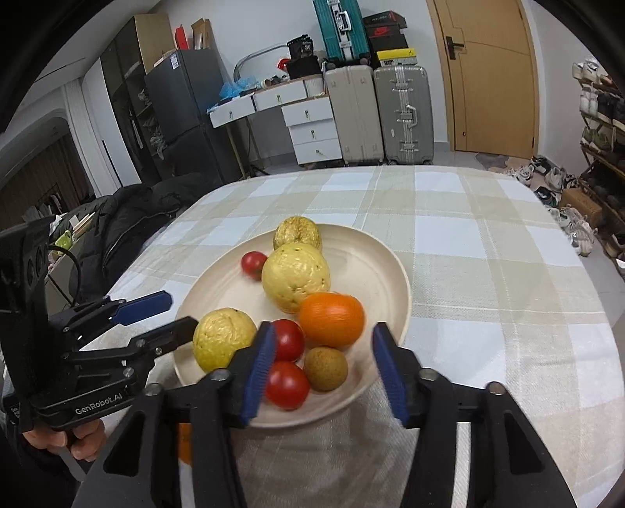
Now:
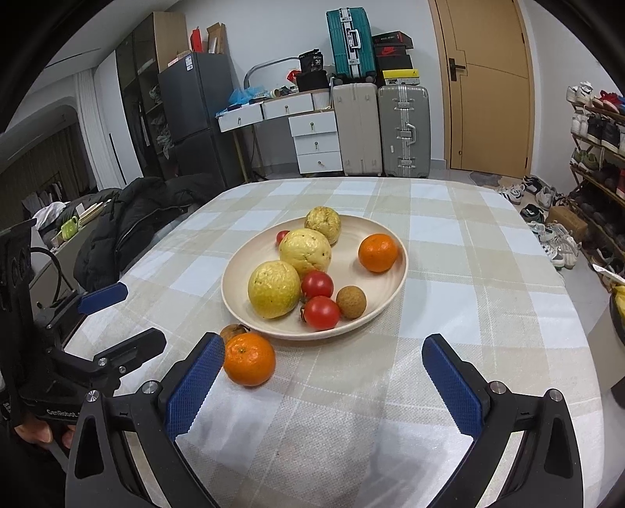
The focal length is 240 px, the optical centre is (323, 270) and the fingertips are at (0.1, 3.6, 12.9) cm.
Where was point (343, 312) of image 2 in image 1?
[314, 384]
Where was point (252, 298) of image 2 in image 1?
[198, 363]
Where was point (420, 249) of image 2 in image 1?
[429, 268]
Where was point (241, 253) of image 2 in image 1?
[201, 283]
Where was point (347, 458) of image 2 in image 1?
out of view
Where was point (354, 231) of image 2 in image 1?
[340, 245]
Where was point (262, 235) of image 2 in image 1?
[228, 255]
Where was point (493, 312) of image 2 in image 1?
[525, 364]
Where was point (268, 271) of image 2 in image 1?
[210, 330]
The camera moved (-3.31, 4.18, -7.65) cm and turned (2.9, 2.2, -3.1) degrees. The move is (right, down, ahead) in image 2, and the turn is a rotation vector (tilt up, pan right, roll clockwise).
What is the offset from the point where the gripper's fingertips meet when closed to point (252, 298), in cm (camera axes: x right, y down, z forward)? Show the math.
Same point in image 1: (198, 363)
Lens distortion: too large to triangulate
Depth ~ 21.6 cm
Right of the camera ~ -6.6 cm
Down from the camera ~ 2.6 cm
From the fingertips = (right, down, depth) - fingertips = (-6.6, 2.6, 21.6) - (0.1, 3.6, 12.9) = (-6.7, -1.0, 8.7) cm
Would the fingertips close on that exact spot? no
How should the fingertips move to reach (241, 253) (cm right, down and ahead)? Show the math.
Same point in image 1: (201, 283)
Lens distortion: too large to triangulate
Depth ~ 29.1 cm
Right of the camera ~ -10.3 cm
Down from the camera ~ -2.2 cm
From the fingertips = (right, down, depth) - fingertips = (-10.3, -2.2, 29.1) - (0.1, 3.6, 12.9) = (-10.4, -5.8, 16.2) cm
Would the fingertips close on that exact spot? no
